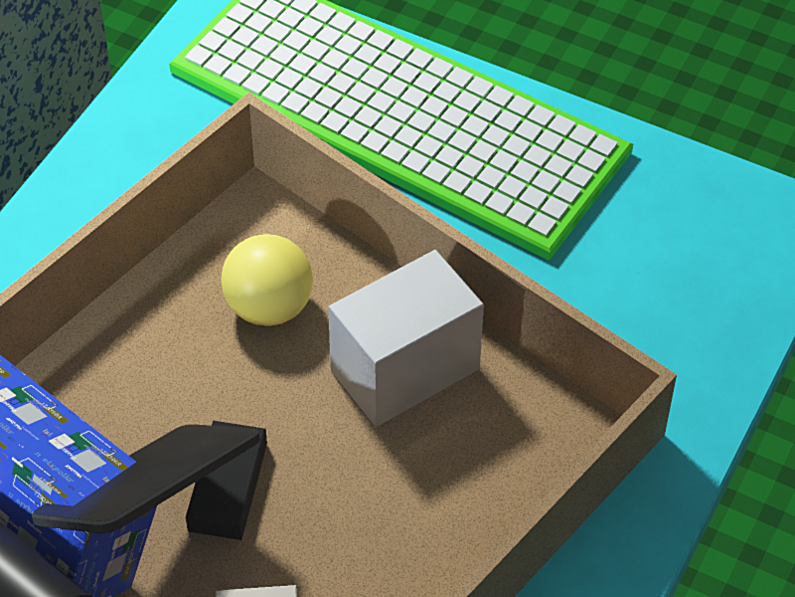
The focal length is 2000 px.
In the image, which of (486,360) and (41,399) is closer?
(41,399)

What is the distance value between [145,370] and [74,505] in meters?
0.215

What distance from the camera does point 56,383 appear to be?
4.737ft

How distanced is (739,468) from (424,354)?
1.056 meters

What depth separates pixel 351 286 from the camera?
4.916 feet

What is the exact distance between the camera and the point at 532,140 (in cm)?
156.9

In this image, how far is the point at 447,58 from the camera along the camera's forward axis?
5.335ft

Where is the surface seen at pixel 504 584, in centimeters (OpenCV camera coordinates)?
(7.0, 18.7, 131.0)

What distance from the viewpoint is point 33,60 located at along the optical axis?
1788mm

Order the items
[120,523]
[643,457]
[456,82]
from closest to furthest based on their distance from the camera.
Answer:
[120,523] < [643,457] < [456,82]

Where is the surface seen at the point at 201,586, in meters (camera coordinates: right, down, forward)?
(-0.132, 0.193, 1.344)

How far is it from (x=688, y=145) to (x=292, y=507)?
45.3 centimetres

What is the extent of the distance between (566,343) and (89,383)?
1.130ft

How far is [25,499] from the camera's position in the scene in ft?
4.190

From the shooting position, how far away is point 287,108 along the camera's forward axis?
5.217 ft

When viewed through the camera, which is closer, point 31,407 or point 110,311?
point 31,407

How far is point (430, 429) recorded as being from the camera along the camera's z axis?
142.1cm
